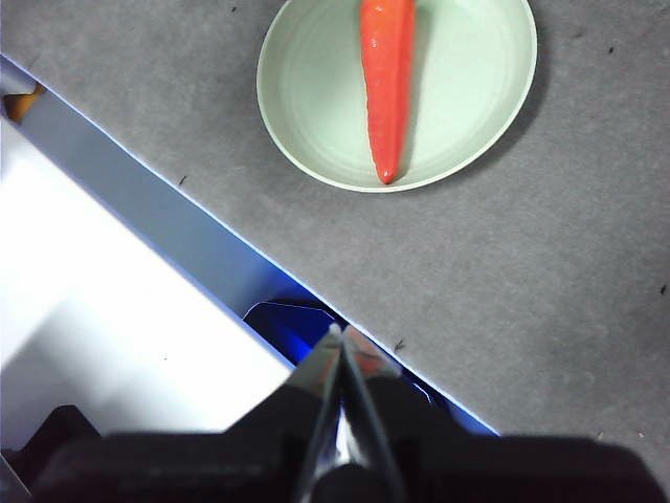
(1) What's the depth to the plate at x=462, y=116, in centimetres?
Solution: 33.6 cm, roughly.
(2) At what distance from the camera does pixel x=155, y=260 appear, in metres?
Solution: Somewhere near 0.377 m.
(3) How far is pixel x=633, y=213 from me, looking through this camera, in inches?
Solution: Roughly 11.7 in.
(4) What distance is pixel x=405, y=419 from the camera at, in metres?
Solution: It's roughly 0.084 m from the lens.
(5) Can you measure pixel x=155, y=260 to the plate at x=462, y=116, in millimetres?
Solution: Straight line: 259 mm.
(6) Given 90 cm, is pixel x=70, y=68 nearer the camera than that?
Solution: Yes.
